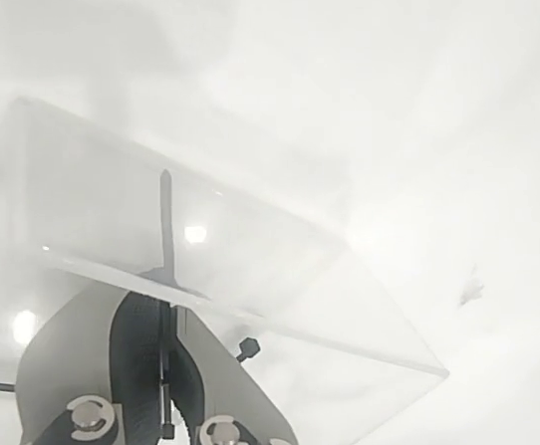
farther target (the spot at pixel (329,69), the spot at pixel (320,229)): spot at pixel (320,229)
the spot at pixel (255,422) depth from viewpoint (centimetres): 9.2
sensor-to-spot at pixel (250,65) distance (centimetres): 9.7
